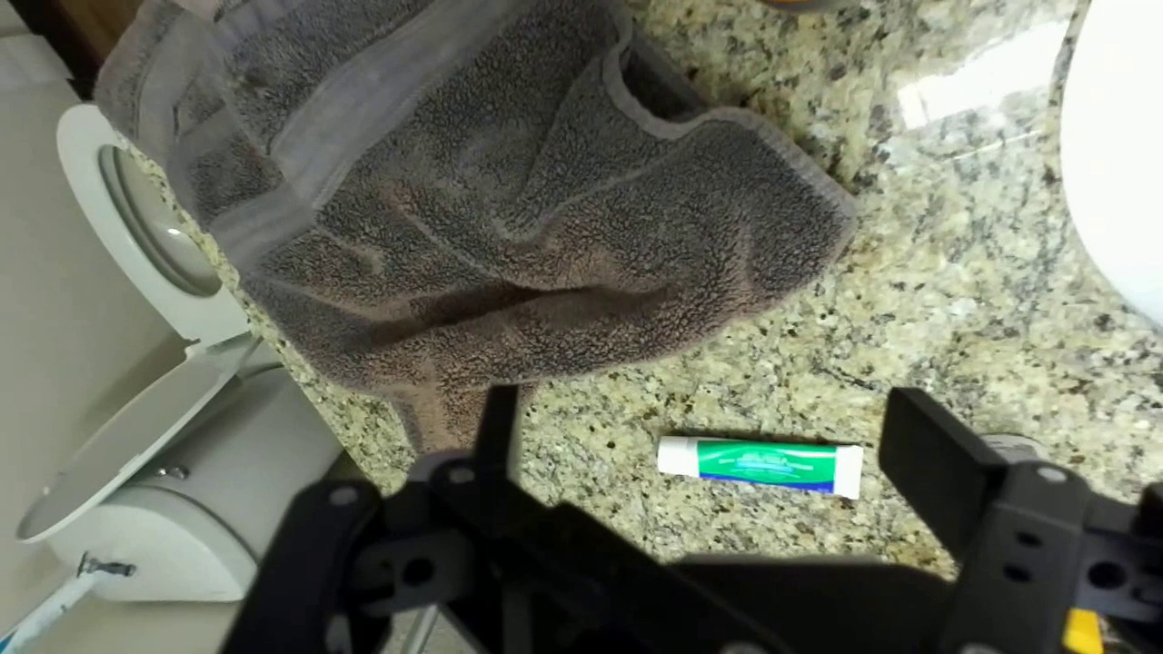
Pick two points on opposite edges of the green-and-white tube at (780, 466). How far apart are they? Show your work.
Physical size ≈ 11.9 cm
Opposite edges: (657, 457), (861, 473)
Size in the image = √((861 − 657)² + (473 − 457)²) = 205 px
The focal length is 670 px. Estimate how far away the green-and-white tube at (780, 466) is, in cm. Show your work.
Depth = focal length × physical size / size in the image = 670 × 11.9 / 205 = 38.9 cm
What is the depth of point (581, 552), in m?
0.088
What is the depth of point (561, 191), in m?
0.323
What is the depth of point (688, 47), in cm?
31.1
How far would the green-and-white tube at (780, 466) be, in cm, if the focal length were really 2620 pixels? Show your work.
Depth = focal length × physical size / size in the image = 2620 × 11.9 / 205 = 152.1 cm
